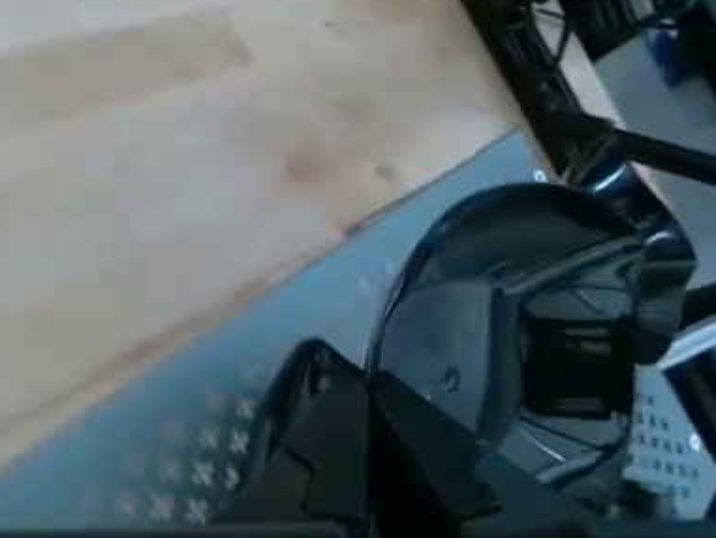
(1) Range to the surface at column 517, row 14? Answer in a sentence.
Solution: From the lens, the surface at column 517, row 14 is about 63.4 cm away.
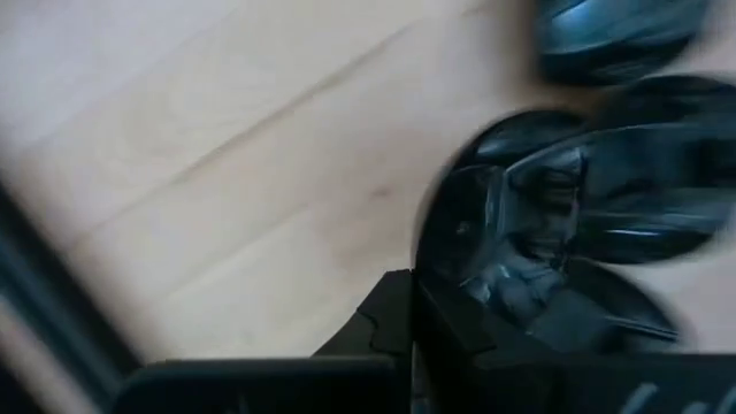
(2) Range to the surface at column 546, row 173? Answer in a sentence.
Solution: From the lens, the surface at column 546, row 173 is about 15.4 cm away.
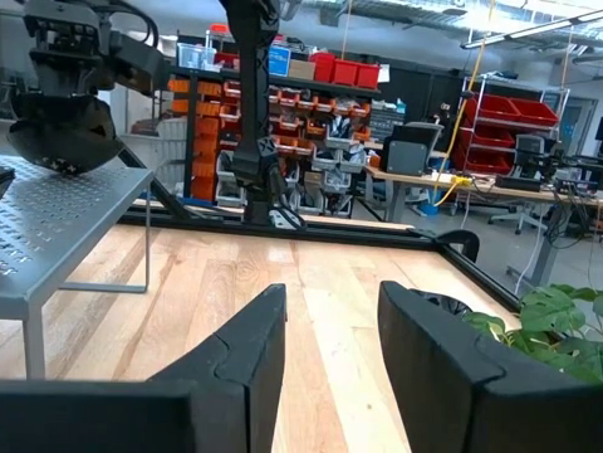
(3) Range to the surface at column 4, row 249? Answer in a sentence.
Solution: From the lens, the surface at column 4, row 249 is about 21.1 cm away.
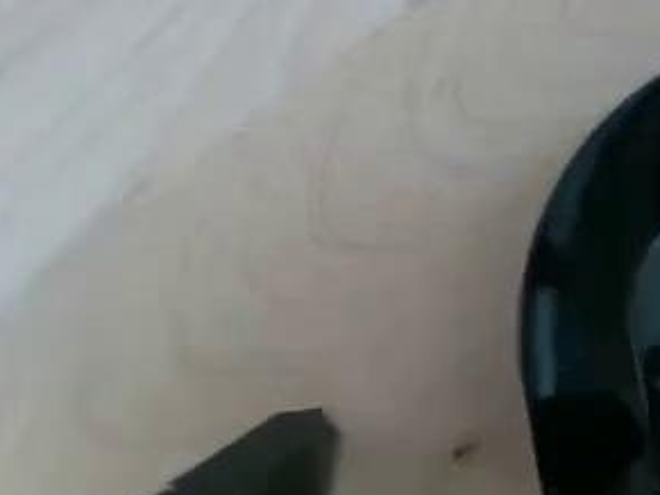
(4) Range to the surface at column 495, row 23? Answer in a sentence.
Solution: From the lens, the surface at column 495, row 23 is about 10.9 cm away.
